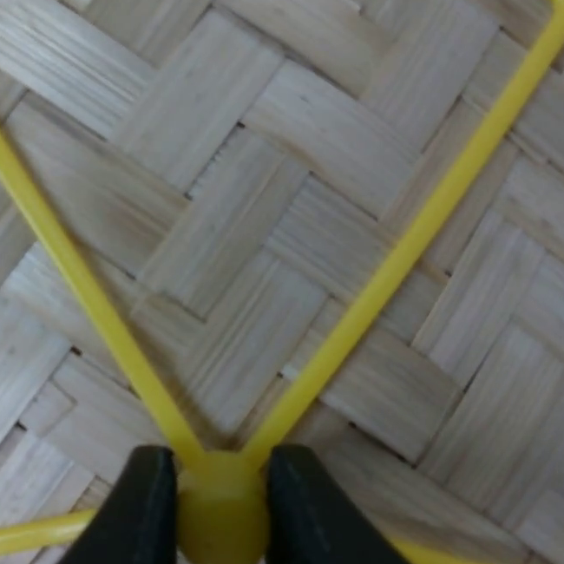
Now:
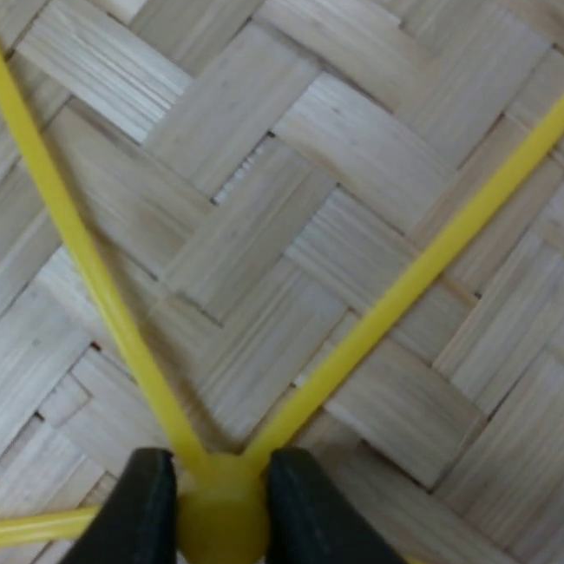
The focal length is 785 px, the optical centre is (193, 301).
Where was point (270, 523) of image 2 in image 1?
on the gripper
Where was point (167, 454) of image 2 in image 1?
on the gripper
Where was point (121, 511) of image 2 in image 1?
on the gripper
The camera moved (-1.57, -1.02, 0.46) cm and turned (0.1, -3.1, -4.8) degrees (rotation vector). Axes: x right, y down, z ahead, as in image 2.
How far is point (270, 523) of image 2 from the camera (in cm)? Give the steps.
Same point in image 1: it moves with the camera, so can't triangulate
Depth ~ 10.9 cm
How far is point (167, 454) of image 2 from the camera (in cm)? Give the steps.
Same point in image 1: it moves with the camera, so can't triangulate
Depth ~ 11.3 cm
